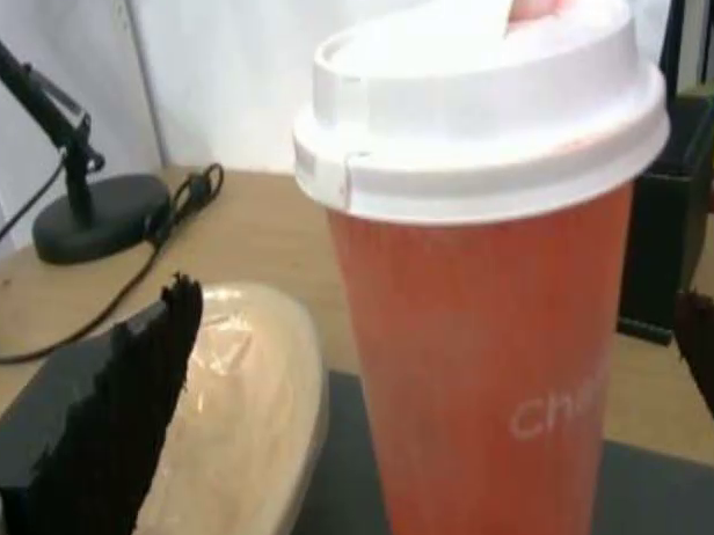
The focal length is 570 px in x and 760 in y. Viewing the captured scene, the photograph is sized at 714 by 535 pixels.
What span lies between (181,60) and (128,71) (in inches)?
3.01

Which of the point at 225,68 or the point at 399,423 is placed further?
the point at 225,68

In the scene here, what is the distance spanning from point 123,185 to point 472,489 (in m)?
0.621

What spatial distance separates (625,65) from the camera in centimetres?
11.1

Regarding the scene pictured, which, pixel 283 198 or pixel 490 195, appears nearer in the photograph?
pixel 490 195

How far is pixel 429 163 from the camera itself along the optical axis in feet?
0.340

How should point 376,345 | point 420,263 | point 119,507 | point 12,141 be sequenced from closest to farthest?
point 119,507
point 420,263
point 376,345
point 12,141

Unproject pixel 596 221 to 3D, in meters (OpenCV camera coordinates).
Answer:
(0.049, -0.007, 0.114)

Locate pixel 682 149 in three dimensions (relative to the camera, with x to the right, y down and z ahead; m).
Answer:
(0.198, -0.054, 0.335)

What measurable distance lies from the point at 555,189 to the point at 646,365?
28.7cm

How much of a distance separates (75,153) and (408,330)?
593 mm

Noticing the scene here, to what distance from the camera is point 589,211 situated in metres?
0.111

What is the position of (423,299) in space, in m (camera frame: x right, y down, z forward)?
(0.014, 0.005, 0.119)

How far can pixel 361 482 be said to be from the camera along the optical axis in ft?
1.011

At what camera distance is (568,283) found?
0.378ft

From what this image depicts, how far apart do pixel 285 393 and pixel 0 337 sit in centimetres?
33.8

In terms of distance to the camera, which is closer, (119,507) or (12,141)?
(119,507)

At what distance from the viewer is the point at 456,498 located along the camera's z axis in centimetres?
13.9

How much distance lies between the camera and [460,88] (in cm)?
10.2

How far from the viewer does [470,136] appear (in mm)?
104

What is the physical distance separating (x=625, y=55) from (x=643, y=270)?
0.273 m

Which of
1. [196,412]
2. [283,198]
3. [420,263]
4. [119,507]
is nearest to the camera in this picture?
[119,507]

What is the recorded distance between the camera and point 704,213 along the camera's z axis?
394 mm
